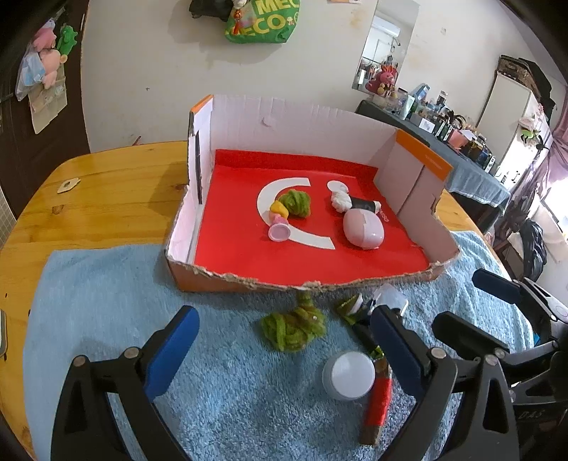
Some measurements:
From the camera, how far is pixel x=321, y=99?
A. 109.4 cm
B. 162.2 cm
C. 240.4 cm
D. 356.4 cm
A. 109.4 cm
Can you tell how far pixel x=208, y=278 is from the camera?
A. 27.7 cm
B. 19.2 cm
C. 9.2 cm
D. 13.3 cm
D. 13.3 cm
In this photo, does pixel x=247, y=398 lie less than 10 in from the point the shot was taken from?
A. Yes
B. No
A. Yes
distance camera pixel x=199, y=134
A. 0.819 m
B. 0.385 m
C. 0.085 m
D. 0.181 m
D. 0.181 m
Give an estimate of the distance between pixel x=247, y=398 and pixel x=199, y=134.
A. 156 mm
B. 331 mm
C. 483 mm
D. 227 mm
D. 227 mm
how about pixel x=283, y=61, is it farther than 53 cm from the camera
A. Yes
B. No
A. Yes
